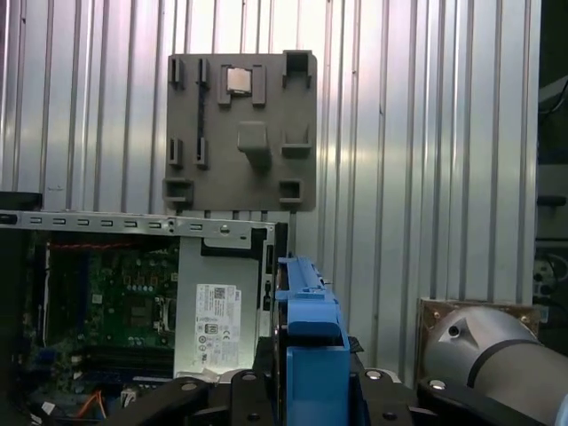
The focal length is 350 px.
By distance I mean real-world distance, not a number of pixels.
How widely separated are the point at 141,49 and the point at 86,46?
79 mm

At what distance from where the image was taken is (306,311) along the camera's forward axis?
0.124 m

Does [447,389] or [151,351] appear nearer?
[447,389]

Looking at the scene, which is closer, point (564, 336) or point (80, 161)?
point (80, 161)

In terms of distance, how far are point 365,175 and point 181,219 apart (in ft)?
0.903

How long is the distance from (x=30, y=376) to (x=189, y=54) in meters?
0.489

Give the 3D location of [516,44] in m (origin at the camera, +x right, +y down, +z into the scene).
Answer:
(0.329, -0.245, 0.490)

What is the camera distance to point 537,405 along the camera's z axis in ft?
0.971

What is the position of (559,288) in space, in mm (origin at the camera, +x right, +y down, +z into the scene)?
(1016, 259, 1275)

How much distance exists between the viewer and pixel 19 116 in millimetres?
501

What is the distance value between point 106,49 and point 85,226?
0.316 meters

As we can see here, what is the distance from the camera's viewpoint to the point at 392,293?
1.599 ft

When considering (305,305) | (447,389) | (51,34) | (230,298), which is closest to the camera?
(447,389)

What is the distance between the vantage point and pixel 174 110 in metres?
0.488

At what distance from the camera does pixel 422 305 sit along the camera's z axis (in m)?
0.480

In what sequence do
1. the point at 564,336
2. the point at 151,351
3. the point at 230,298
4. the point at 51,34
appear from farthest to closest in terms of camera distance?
the point at 564,336, the point at 51,34, the point at 151,351, the point at 230,298

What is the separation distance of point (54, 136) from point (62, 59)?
0.110m

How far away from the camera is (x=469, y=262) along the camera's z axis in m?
0.486

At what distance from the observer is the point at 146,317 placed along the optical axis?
1.555 feet

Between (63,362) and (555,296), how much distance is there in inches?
60.21

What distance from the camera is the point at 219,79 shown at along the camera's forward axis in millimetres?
478

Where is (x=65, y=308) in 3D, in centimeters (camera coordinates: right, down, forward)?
(-27.0, 11.2, 43.3)
